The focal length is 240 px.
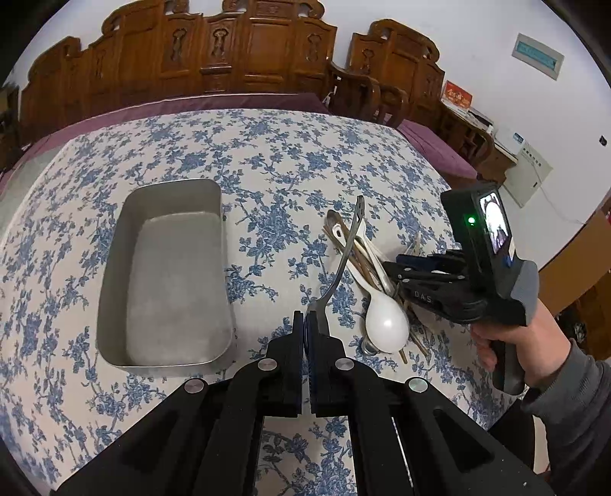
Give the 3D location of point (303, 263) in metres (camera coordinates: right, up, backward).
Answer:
(-0.002, -0.004, -0.277)

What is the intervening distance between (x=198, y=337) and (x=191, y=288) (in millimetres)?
54

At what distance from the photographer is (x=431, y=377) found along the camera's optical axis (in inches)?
8.59

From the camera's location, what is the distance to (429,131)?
3.834 feet

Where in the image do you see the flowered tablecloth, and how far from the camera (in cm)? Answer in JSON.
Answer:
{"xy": [267, 153], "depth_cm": 40.4}

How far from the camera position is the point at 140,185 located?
0.30 m

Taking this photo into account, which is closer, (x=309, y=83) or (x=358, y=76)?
(x=358, y=76)

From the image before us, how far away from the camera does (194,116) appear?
472mm

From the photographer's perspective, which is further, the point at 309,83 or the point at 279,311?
the point at 309,83

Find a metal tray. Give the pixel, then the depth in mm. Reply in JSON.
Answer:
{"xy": [172, 185], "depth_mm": 243}

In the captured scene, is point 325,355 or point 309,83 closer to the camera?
point 325,355

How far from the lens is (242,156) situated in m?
0.39

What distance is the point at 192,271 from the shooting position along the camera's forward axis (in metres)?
0.24

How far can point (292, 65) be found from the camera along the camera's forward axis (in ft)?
2.98

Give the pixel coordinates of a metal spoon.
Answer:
[344, 252]

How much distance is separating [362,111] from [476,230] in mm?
757

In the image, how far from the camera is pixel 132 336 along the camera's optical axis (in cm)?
18.0

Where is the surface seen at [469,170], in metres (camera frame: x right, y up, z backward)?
(0.850, 0.460, -0.932)

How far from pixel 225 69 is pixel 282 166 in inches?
38.54

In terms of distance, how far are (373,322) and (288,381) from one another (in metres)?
0.17
